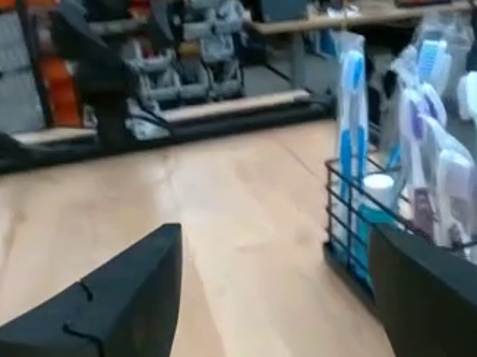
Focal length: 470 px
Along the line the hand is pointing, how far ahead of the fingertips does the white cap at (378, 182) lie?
0.244 m
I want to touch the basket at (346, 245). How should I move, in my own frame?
0.091 m right, 0.158 m down, 0.264 m forward
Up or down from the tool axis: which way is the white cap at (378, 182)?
Down
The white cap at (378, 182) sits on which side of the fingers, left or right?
Right
